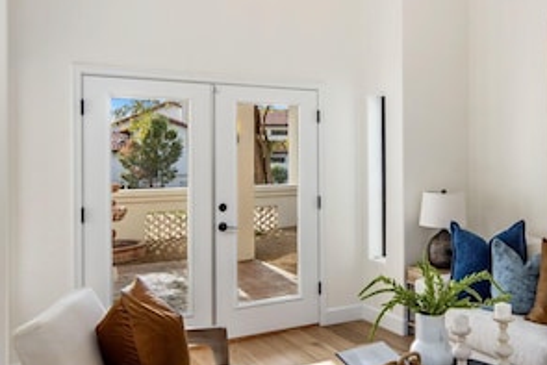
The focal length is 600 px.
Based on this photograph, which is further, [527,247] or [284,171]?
[284,171]

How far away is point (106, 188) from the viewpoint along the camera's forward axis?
4.35m

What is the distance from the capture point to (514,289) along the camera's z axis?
343 cm

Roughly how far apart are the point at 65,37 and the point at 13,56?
34 cm

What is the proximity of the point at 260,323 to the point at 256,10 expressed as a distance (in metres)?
2.48

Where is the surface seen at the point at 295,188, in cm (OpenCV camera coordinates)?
(20, 5, 496)

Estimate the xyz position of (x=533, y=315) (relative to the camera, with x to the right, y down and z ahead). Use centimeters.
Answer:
(149, 77, 322)

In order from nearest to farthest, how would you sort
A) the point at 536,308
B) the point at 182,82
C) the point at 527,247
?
1. the point at 536,308
2. the point at 527,247
3. the point at 182,82

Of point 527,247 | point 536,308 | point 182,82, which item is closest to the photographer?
point 536,308

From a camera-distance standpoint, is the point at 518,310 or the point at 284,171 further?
the point at 284,171

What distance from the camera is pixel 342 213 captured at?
5.11m

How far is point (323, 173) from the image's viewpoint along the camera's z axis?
16.5ft

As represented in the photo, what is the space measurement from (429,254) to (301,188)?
3.91 ft

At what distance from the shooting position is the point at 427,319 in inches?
101

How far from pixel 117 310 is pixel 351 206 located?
2.97 m

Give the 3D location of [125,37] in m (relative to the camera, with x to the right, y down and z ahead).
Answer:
(-0.99, -0.99, 4.38)

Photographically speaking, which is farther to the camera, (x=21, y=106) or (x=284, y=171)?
(x=284, y=171)

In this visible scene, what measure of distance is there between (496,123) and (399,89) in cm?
82

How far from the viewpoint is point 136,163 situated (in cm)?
446

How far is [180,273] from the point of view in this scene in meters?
4.63

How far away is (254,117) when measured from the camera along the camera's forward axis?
481 centimetres

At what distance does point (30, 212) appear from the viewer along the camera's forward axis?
163 inches

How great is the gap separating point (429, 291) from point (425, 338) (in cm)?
21
